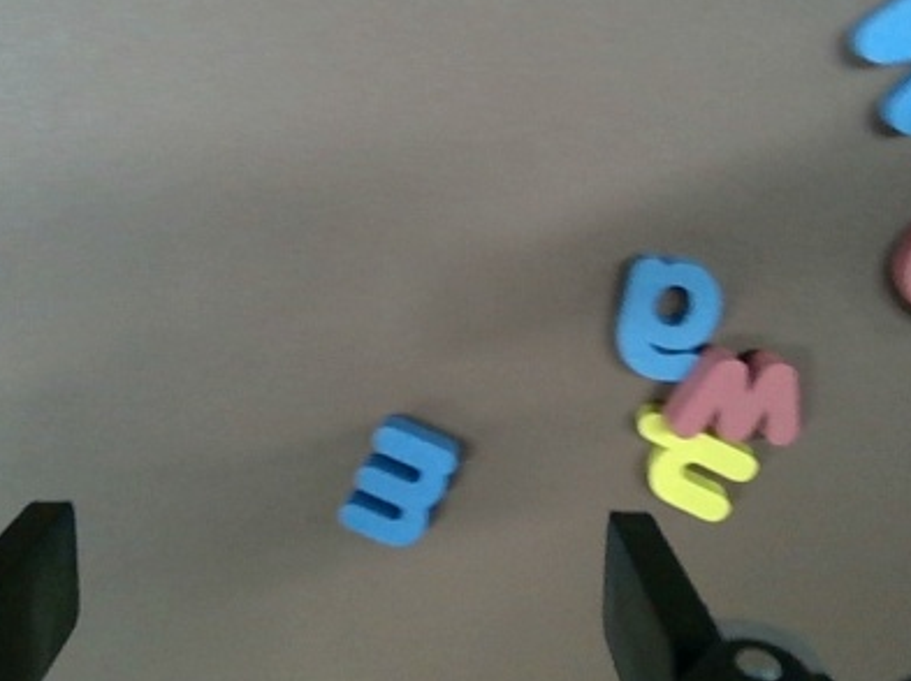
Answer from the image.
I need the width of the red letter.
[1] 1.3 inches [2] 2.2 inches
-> 1
